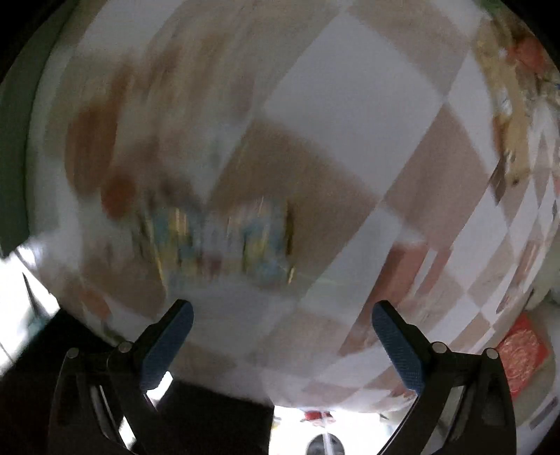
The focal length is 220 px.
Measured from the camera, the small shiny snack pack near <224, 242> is 9 cm away.
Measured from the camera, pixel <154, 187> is 8 cm away.
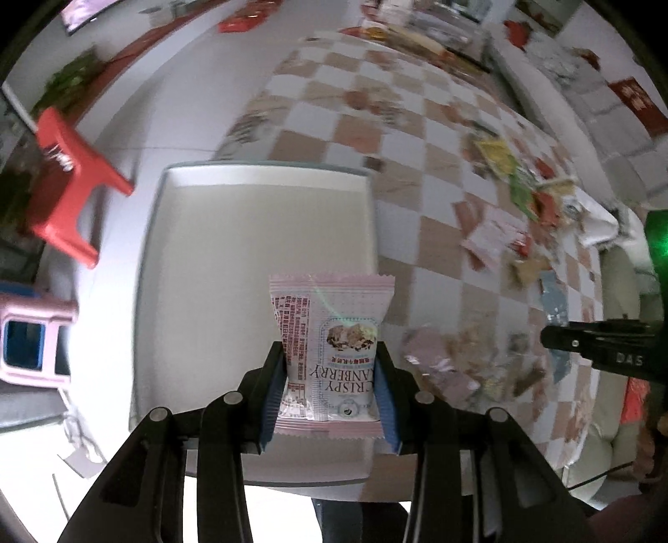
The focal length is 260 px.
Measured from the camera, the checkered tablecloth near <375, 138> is 30 cm away.
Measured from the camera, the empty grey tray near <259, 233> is 24 cm away.
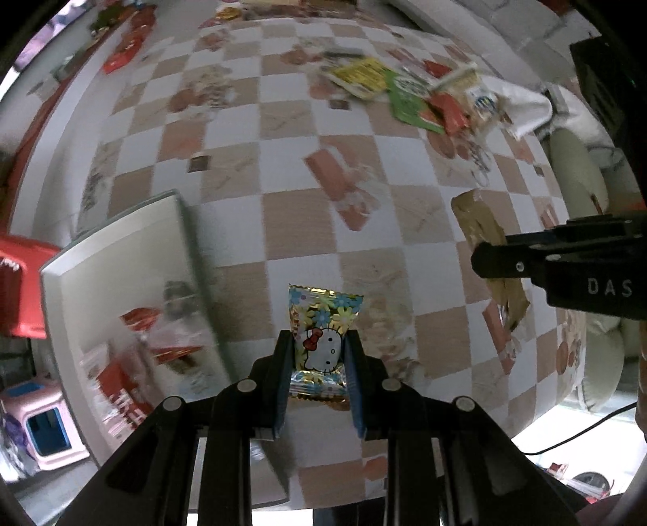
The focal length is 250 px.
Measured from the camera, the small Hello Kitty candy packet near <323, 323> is 12 cm away.
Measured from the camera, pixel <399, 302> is 21 cm away.
